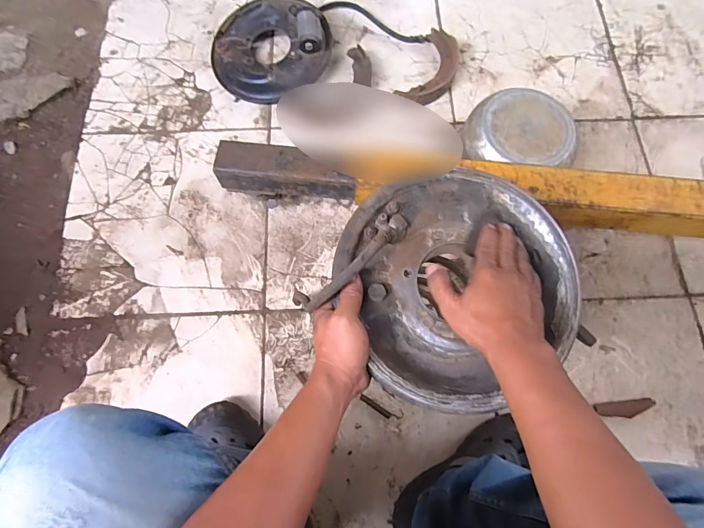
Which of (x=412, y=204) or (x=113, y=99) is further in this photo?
(x=113, y=99)

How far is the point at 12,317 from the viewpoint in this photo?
29.28 inches

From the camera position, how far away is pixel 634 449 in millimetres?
670

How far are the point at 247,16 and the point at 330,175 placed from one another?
20.01 inches

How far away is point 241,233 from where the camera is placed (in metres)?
0.795

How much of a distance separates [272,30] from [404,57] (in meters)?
0.309

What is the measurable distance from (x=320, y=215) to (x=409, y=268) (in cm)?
39.1

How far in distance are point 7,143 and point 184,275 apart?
49.5cm

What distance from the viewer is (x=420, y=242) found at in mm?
459

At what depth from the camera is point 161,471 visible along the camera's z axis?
0.299 meters

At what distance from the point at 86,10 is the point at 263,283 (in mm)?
790

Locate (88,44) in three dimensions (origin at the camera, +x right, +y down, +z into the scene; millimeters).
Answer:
(-605, -505, 923)

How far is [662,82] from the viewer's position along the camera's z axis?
0.904m

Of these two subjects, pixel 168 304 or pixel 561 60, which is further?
pixel 561 60

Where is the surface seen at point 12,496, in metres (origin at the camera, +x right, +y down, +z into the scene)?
(-0.214, 0.146, 0.253)

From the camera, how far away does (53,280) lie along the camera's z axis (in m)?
0.770

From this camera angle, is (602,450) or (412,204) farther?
(412,204)

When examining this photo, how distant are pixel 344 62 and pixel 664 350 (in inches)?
33.97

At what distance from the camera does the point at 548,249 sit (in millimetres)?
463

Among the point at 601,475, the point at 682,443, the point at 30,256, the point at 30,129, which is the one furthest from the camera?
the point at 30,129

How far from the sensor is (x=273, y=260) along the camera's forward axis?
0.777m

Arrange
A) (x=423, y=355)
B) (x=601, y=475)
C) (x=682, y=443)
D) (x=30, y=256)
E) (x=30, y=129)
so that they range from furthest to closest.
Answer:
(x=30, y=129) → (x=30, y=256) → (x=682, y=443) → (x=423, y=355) → (x=601, y=475)

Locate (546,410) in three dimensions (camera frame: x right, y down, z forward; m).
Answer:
(0.150, 0.113, 0.311)
